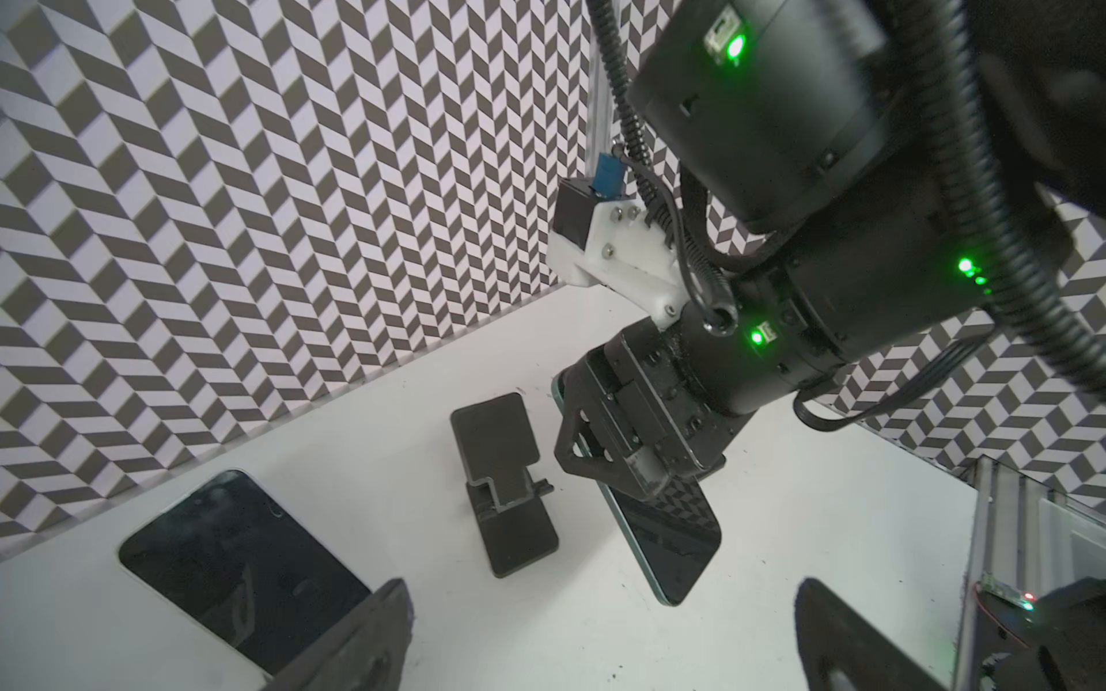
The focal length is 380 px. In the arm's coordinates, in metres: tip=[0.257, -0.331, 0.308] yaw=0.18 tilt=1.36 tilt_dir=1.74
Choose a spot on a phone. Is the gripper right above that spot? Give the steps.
Phone: at (671, 538)
Going straight down, the gripper lands: below the image
Offset right in the image ≈ 0.063 m
Offset up in the image ≈ 0.089 m
Image right, in the arm's axes = (cos(yaw), sin(yaw)) = (cos(0.18), sin(0.18)) = (0.984, 0.179)
Image up, in the arm's axes = (-sin(yaw), cos(yaw)) = (-0.179, 0.984)
Move = offset right × image right + offset up × image up = 0.063 × (0.984, 0.179) + 0.089 × (-0.179, 0.984) = (0.046, 0.099) m
Target = tip + move = (0.257, -0.331) + (0.046, 0.099) = (0.303, -0.232) m
Length of the move = √(0.046² + 0.099²) = 0.109 m
Lined up (within 0.02 m)? 0.109 ≥ 0.02, so no
